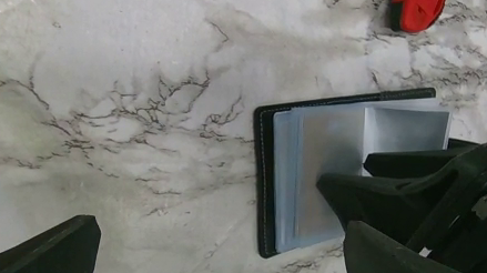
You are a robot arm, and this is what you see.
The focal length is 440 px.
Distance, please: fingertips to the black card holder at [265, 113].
13.9 centimeters

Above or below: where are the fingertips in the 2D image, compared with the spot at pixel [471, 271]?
above

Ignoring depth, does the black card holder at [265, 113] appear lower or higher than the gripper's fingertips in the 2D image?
higher

